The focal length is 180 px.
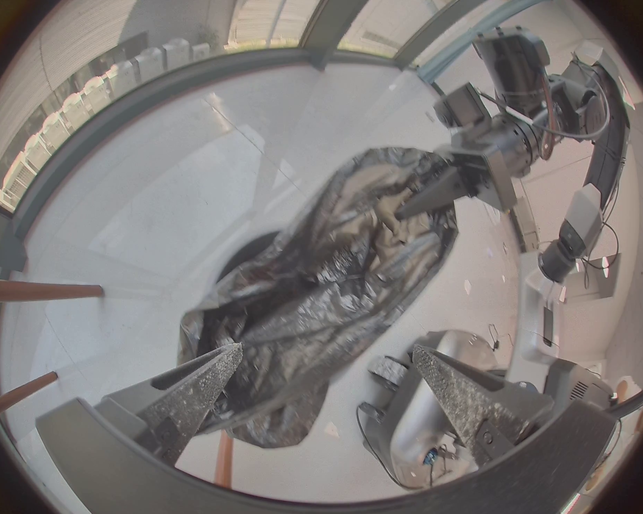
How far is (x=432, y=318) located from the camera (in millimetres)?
677

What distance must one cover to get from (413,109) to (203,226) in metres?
1.623

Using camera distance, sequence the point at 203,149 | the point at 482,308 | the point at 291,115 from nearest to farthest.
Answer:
the point at 203,149 < the point at 291,115 < the point at 482,308

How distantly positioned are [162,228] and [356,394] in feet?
2.294

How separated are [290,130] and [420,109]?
4.607ft

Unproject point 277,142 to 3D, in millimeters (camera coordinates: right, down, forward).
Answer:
(-139, -365, 510)

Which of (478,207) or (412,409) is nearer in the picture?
(412,409)

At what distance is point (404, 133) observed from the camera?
0.882 meters

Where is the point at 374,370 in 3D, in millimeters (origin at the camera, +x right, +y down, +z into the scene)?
(147, 311, 435)

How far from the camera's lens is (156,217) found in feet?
1.093

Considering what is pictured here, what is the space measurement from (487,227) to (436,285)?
1.182 m

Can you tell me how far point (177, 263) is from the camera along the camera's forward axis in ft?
1.131

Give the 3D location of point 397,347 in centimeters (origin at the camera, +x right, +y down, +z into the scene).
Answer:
(26.9, 31.7, 56.8)

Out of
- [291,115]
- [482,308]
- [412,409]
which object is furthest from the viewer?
[482,308]

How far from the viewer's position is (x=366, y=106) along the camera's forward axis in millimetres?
774

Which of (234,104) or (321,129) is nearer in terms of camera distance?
(234,104)

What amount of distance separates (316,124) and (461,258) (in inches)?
39.56

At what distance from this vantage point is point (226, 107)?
450 mm

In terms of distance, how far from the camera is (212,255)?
38.5cm

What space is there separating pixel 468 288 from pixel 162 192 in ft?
4.578

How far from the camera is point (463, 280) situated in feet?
2.800

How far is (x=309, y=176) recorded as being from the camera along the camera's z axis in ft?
1.767
